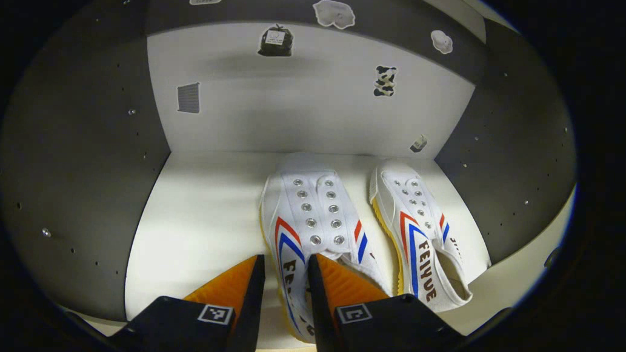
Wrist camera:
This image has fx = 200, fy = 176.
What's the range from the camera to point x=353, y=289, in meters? 0.084 meters.
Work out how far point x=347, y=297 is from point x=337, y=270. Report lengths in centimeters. 2.9 centimeters.
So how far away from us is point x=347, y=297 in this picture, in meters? 0.078 meters.
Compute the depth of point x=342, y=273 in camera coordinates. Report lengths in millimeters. 102 millimeters.
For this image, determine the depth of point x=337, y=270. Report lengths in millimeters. 107 millimeters.
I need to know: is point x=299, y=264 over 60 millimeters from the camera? Yes.
